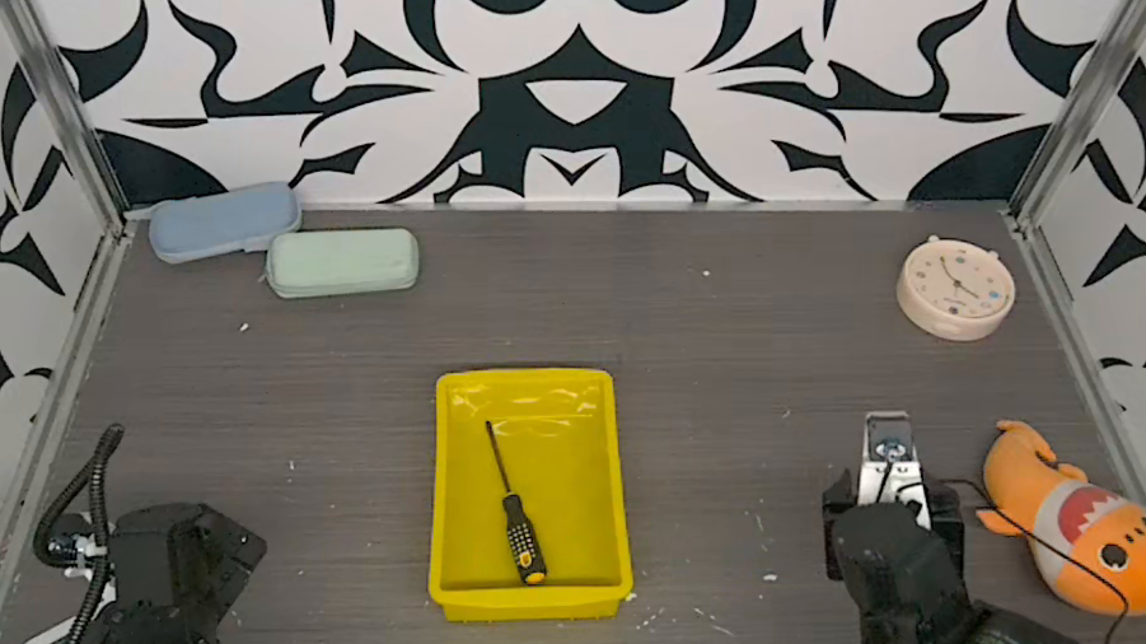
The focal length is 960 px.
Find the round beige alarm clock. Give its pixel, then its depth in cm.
(949, 289), 112.4 cm
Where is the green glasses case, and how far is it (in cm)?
(360, 260), 114.5 cm
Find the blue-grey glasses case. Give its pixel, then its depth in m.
(181, 229), 1.183 m
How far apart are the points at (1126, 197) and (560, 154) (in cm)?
65.5
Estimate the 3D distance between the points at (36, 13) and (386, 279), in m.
0.472
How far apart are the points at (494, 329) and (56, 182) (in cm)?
55.8
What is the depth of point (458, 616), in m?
0.892
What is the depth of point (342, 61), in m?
1.118
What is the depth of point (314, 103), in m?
1.160
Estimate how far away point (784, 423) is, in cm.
103.9
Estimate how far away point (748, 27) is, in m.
1.091
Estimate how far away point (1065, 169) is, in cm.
119.4
